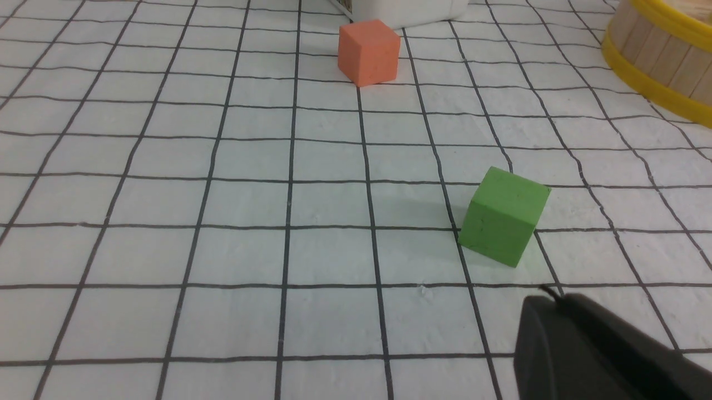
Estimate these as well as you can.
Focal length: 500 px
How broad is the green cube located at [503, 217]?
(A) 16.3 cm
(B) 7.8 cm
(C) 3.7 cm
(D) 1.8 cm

(C)

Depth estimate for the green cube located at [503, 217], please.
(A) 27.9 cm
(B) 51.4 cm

(A)

